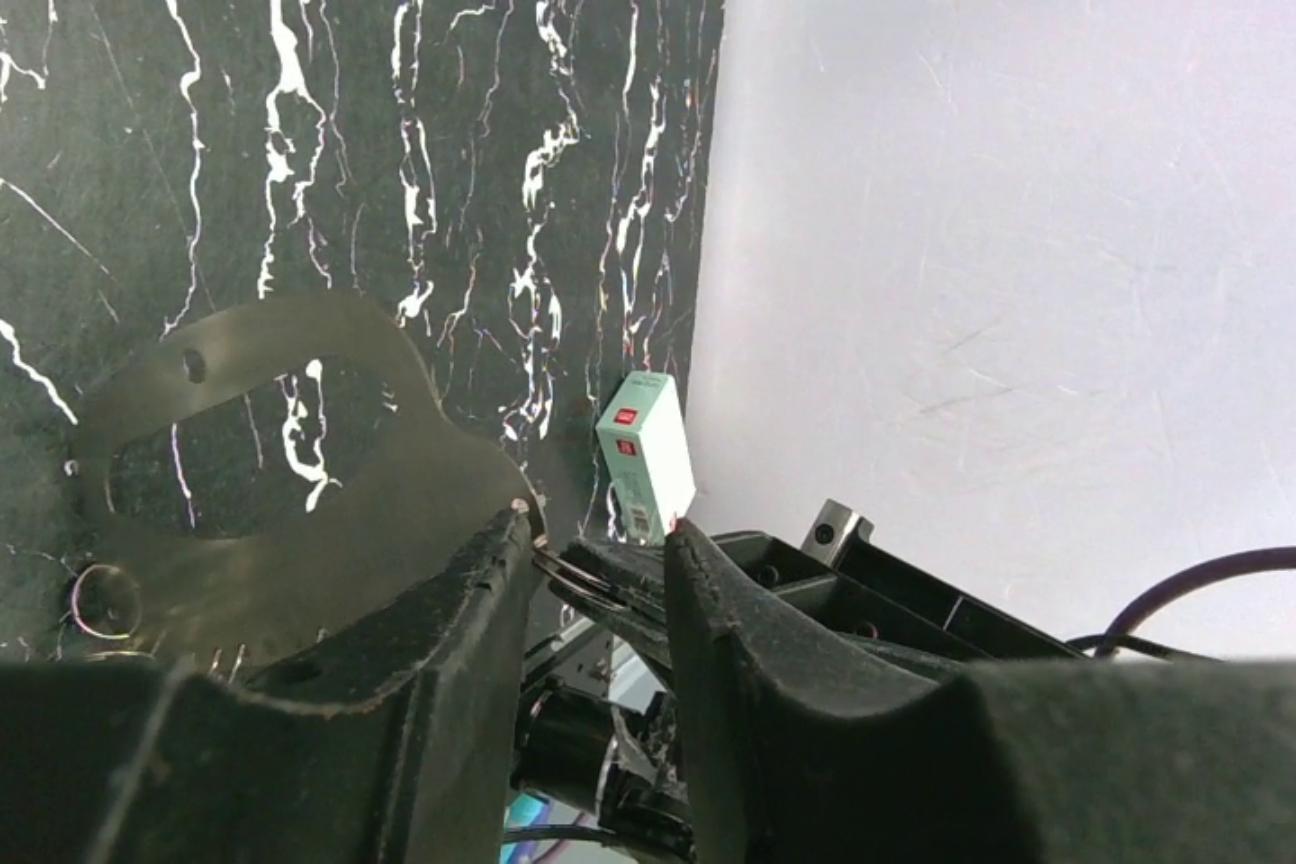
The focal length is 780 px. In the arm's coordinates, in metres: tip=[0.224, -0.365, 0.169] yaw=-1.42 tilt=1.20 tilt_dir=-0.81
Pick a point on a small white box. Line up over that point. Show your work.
Small white box: at (643, 440)
Where the gripper would land: (93, 428)
Offset right in the image: about 0.302 m
Offset up in the image: about -0.087 m
Image right, in the arm's axes = (cos(yaw), sin(yaw)) = (cos(-1.42), sin(-1.42)) = (0.150, -0.989)
Image up, in the arm's axes = (-sin(yaw), cos(yaw)) = (0.989, 0.150)
Move = offset right * image right + offset up * image up = 0.302 * (0.150, -0.989) + (-0.087) * (0.989, 0.150) = (-0.041, -0.312) m
Target = tip + move = (0.224, -0.365) + (-0.041, -0.312) = (0.183, -0.677) m
Length of the move = sqrt((-0.041)^2 + (-0.312)^2) = 0.315 m
Lined up to begin with (within 0.02 m)? 0.315 >= 0.02, so no
